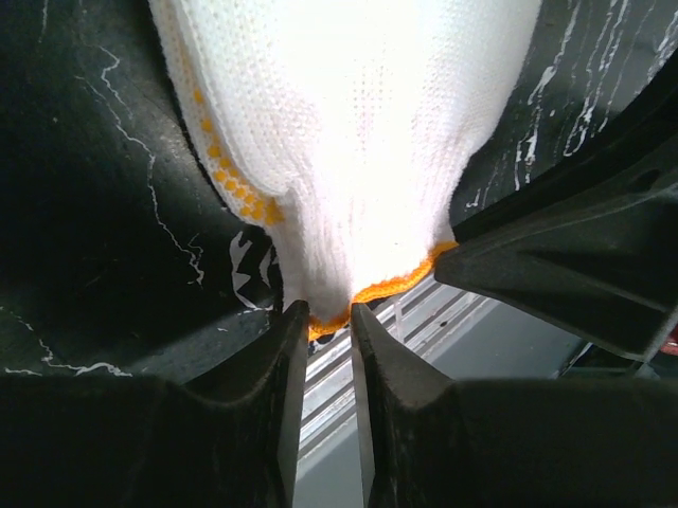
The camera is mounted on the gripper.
The z-distance from the camera to the point at [213, 233] is 12.6 cm.
In this photo, of the point at [342, 229] and the point at [170, 176], the more distant one is the point at [342, 229].
Measured from the camera, the point at [532, 213] is 15.2 cm away.
In camera coordinates, the point at [334, 42] has a depth of 10.8 cm.
In camera coordinates, the point at [36, 85] has a depth of 8.1 cm.
From where the picture was taken, the point at [598, 291] is about 15.5 cm away.
The Euclidean distance from the point at [532, 213] to the point at [170, 176] measures 12.4 cm.
